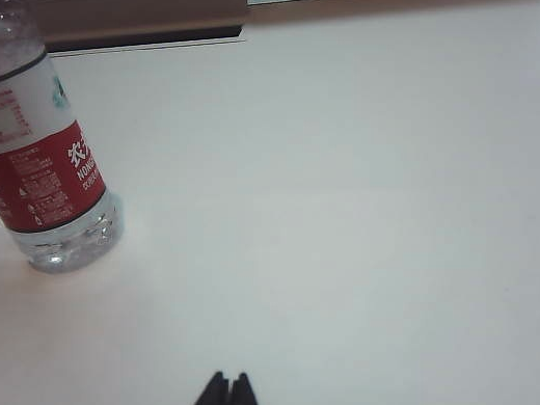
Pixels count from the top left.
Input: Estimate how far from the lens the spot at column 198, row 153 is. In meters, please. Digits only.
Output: 0.406
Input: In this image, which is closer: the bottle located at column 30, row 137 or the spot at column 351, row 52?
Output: bottle located at column 30, row 137
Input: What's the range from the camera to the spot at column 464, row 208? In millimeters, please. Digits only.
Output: 303
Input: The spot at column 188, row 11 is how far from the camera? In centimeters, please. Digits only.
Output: 71.3
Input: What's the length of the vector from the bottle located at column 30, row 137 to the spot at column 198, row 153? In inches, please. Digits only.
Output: 6.5
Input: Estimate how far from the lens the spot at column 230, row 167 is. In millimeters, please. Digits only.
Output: 380
